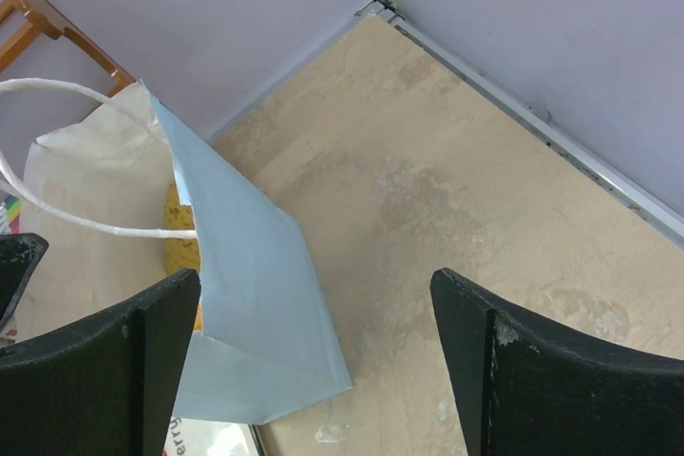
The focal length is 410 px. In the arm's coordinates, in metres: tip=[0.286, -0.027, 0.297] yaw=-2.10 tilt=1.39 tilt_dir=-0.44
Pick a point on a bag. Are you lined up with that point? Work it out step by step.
Bag: pixel (241, 275)
Where the gripper would land if lowered straight down: (452, 376)
Offset right in the image ≈ -0.101 m
Offset up in the image ≈ 0.048 m
Image right, in the arm's axes = (cos(yaw), sin(yaw)) = (cos(-2.10), sin(-2.10)) = (-0.505, -0.863)
Image up, in the arm's axes = (-sin(yaw), cos(yaw)) = (0.863, -0.505)
Move = offset right · image right + offset up · image up = -0.101 · (-0.505, -0.863) + 0.048 · (0.863, -0.505) = (0.092, 0.063) m
New position = tip + move = (0.286, -0.027) + (0.092, 0.063) = (0.378, 0.036) m
Length of the move = √(0.092² + 0.063²) = 0.112 m
Lined up (within 0.02 m)? 0.112 ≥ 0.02, so no
